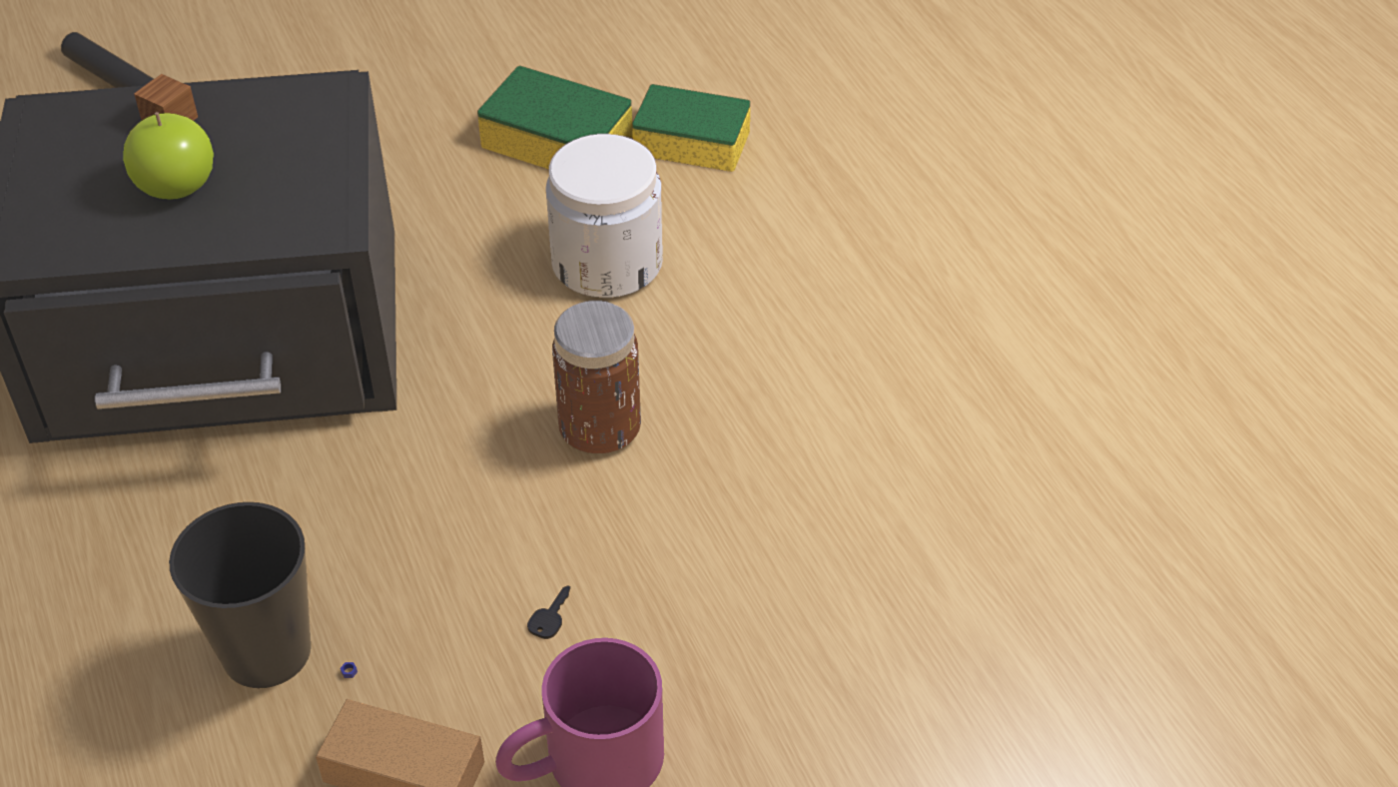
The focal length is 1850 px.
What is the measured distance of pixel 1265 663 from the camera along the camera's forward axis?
1.231 meters

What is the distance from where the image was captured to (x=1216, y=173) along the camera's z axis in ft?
5.160

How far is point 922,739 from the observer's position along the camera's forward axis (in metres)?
1.192

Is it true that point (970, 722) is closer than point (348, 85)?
Yes

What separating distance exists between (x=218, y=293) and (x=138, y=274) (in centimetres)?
5.5

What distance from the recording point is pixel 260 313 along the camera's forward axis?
4.214ft

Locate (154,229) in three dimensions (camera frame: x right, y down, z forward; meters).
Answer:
(-0.379, -0.114, 1.286)

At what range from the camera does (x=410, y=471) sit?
1347 mm

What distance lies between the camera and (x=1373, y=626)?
1.251m

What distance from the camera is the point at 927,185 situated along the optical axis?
5.128ft

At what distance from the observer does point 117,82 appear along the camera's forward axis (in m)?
1.635

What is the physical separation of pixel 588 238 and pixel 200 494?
1.135 feet

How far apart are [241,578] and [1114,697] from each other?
58.2 centimetres

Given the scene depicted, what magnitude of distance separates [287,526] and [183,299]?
0.191 meters

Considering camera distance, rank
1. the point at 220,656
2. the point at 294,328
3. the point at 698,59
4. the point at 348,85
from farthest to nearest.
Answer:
the point at 698,59, the point at 348,85, the point at 294,328, the point at 220,656

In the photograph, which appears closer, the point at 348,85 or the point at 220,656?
the point at 220,656

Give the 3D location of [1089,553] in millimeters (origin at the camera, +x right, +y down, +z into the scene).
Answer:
(274, 112, 1294)
